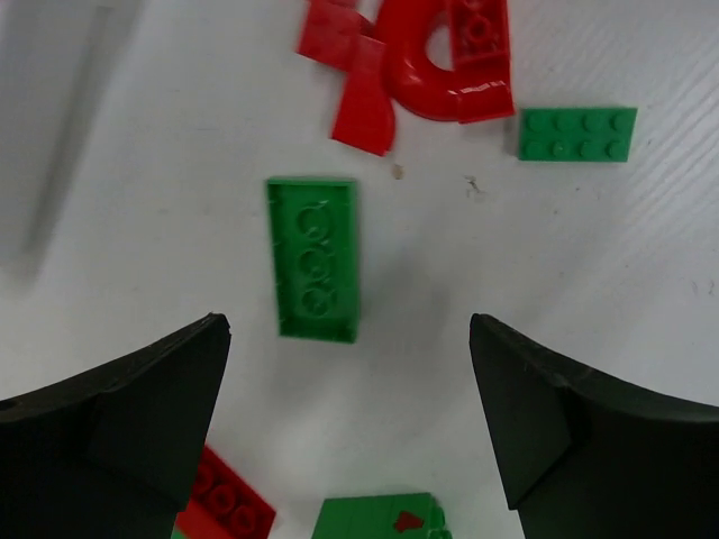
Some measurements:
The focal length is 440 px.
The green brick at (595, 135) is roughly 1.5 cm across.
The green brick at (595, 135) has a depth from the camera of 13.0 cm.
